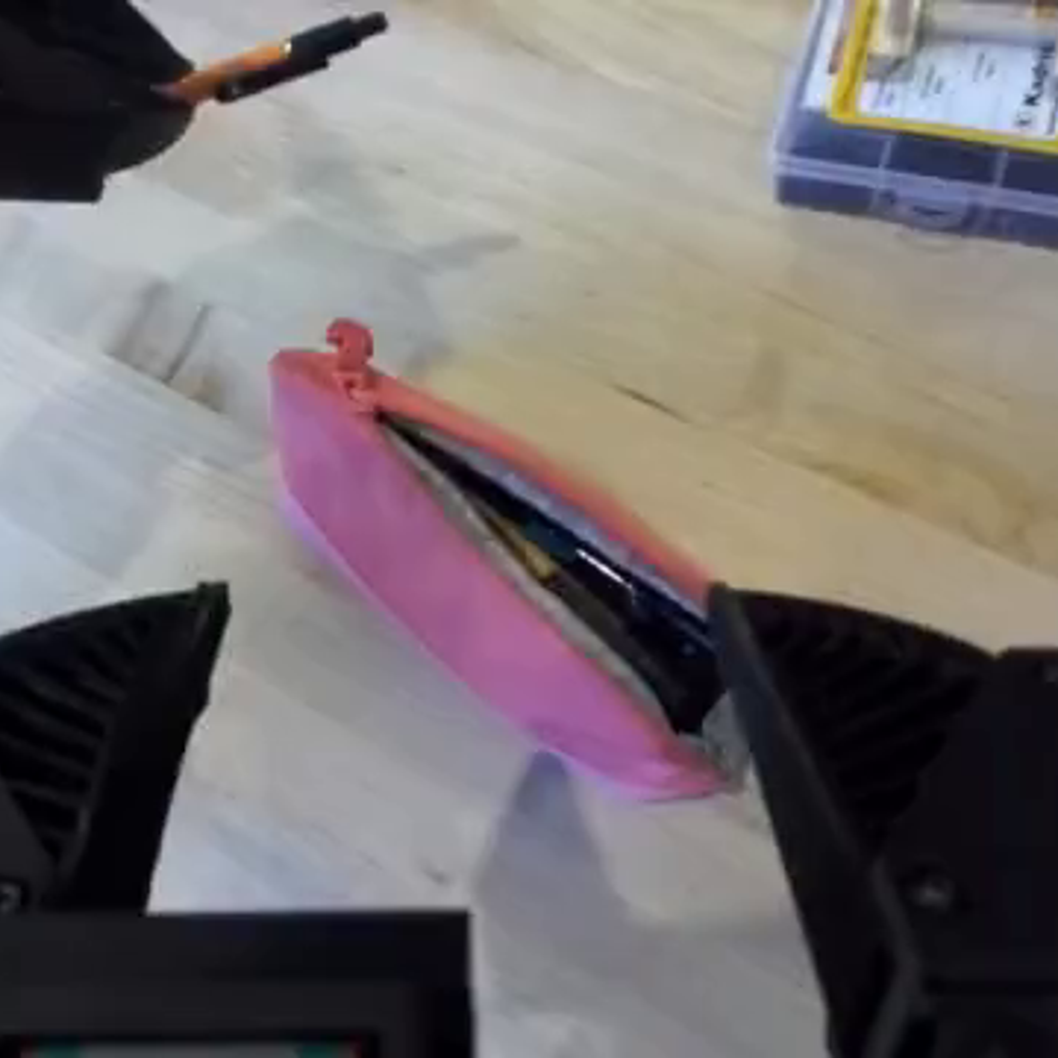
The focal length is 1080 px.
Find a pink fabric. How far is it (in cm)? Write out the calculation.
Position in the image: (380, 530)
Edges: (273, 367), (620, 786)
Span in pixels = √((620 − 273)² + (786 − 367)²) = 544 px
Actual span ≈ 19.8 cm
Depth = focal length × actual span / span in pixels = 1080 × 19.8 / 544 = 39.3 cm
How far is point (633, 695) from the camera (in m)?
0.356
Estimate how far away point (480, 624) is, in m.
0.387
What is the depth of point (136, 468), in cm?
50.4
